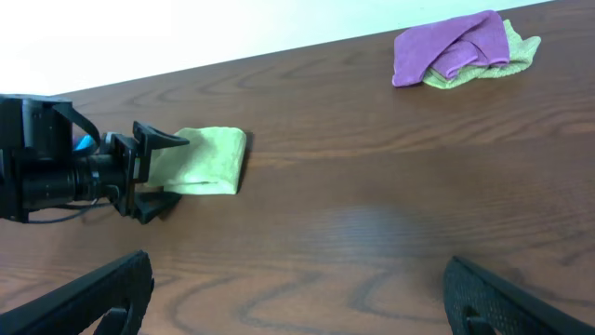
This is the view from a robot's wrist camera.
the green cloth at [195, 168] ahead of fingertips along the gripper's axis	35.5 cm
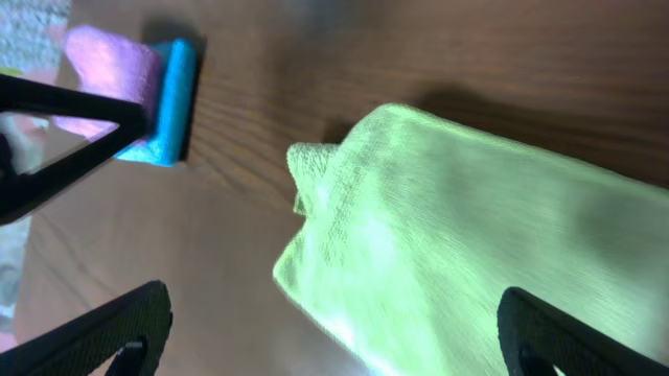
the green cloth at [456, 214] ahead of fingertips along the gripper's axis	4.9 cm
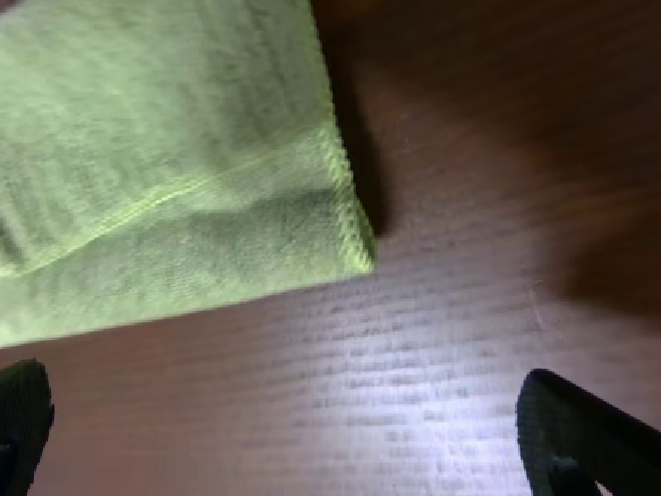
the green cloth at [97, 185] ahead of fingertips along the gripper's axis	7.1 cm
